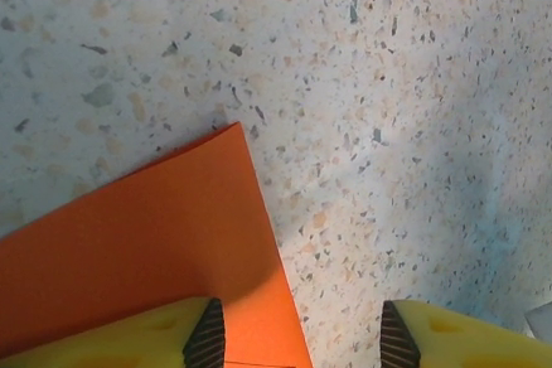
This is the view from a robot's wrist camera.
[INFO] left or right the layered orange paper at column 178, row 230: left
